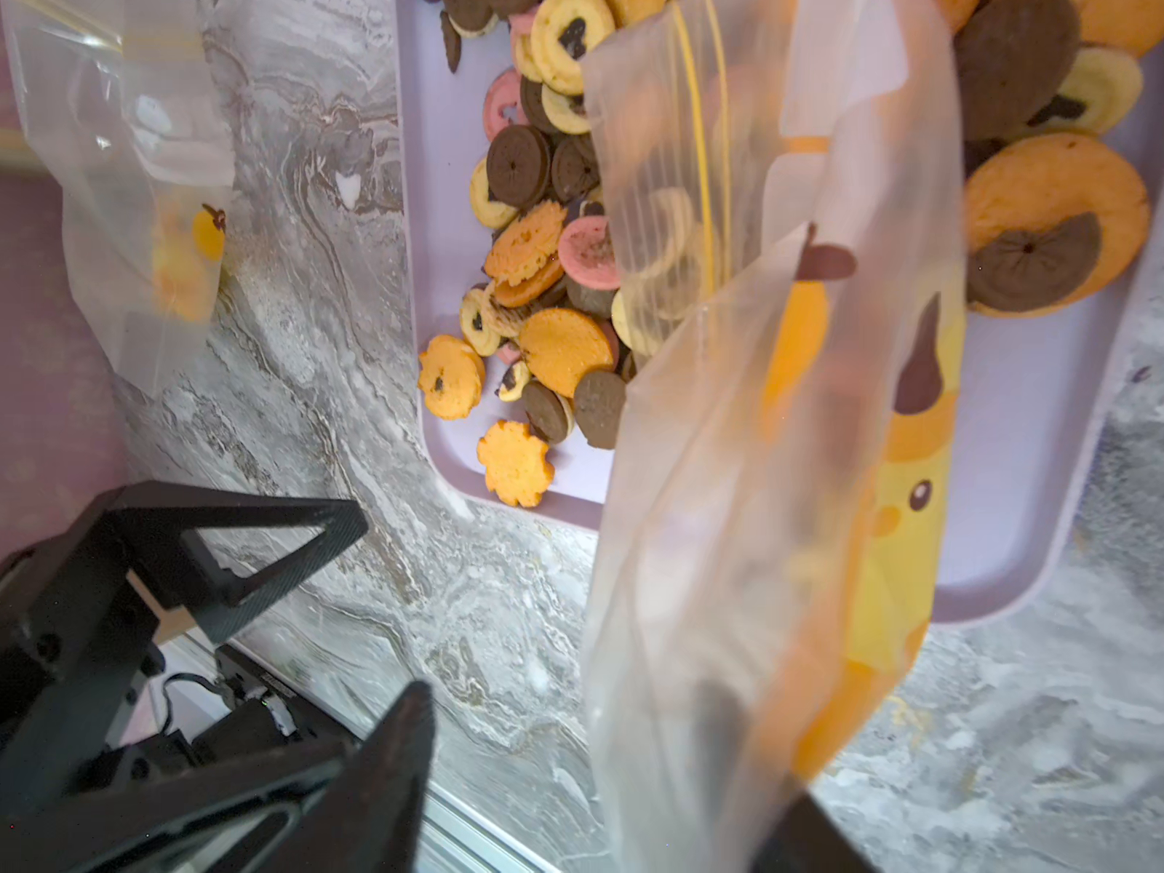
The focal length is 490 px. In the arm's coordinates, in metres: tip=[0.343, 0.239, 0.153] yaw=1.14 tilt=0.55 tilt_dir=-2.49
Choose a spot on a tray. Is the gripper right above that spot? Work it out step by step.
Tray: at (1044, 368)
Where the gripper would land: (713, 487)
Offset right in the image: about 0.099 m
Offset up in the image: about 0.055 m
Image right, in the arm's axes = (cos(yaw), sin(yaw)) = (cos(1.14), sin(1.14)) = (0.418, 0.909)
Image up, in the arm's axes = (-sin(yaw), cos(yaw)) = (-0.909, 0.418)
Move = offset right * image right + offset up * image up = 0.099 * (0.418, 0.909) + 0.055 * (-0.909, 0.418) = (-0.009, 0.113) m
Target = tip + move = (0.343, 0.239) + (-0.009, 0.113) = (0.334, 0.352) m
Length of the move = sqrt((-0.009)^2 + 0.113^2) = 0.113 m
Lined up (within 0.02 m)? 0.113 >= 0.02, so no
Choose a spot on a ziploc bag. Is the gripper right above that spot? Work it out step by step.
Ziploc bag: at (127, 132)
Where the gripper would land: (713, 487)
Offset right in the image: about -0.309 m
Offset up in the image: about 0.160 m
Image right, in the arm's axes = (cos(yaw), sin(yaw)) = (cos(1.14), sin(1.14)) = (0.418, 0.909)
Image up, in the arm's axes = (-sin(yaw), cos(yaw)) = (-0.909, 0.418)
Move = offset right * image right + offset up * image up = -0.309 * (0.418, 0.909) + 0.160 * (-0.909, 0.418) = (-0.275, -0.214) m
Target = tip + move = (0.343, 0.239) + (-0.275, -0.214) = (0.068, 0.025) m
Length of the move = sqrt((-0.275)^2 + (-0.214)^2) = 0.348 m
Lined up (within 0.02 m)? 0.348 >= 0.02, so no
